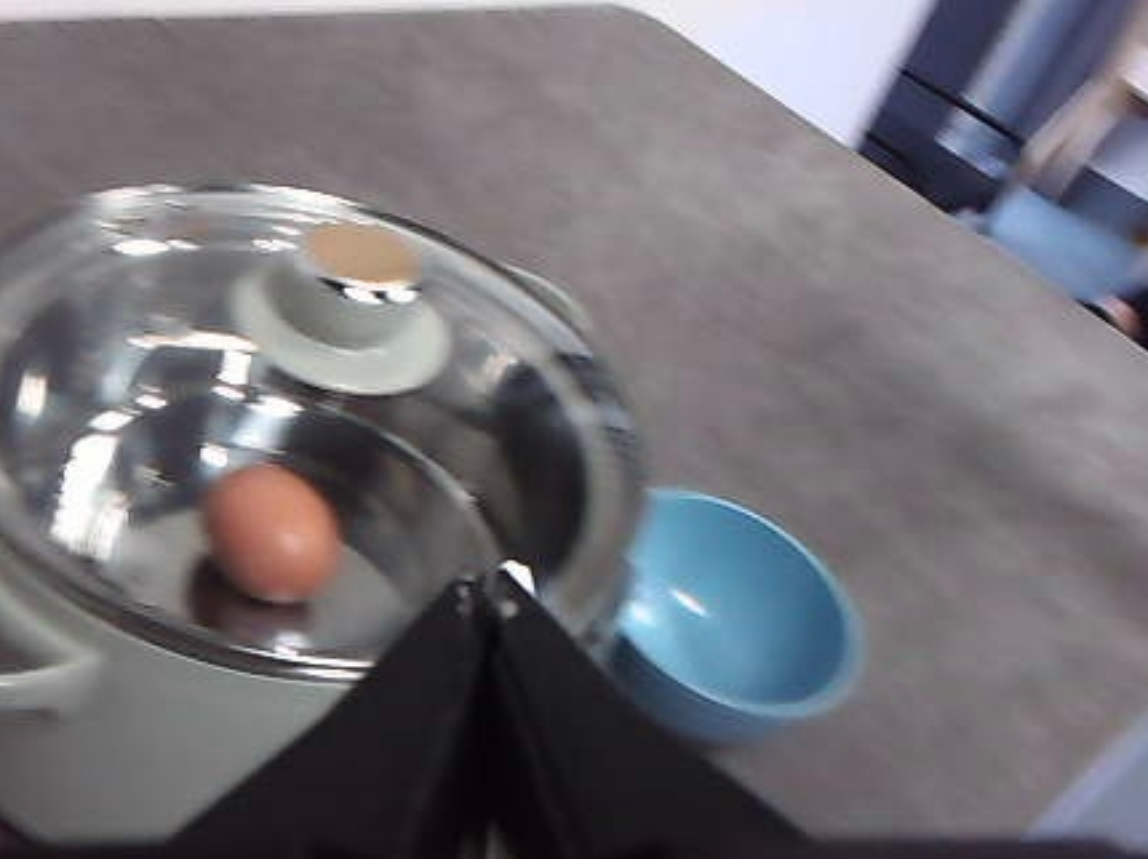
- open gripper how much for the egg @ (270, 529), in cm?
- 5.3 centimeters.
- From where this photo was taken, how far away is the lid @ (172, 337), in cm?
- 46.3 centimeters.
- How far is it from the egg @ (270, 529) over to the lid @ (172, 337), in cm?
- 9.1 centimeters.
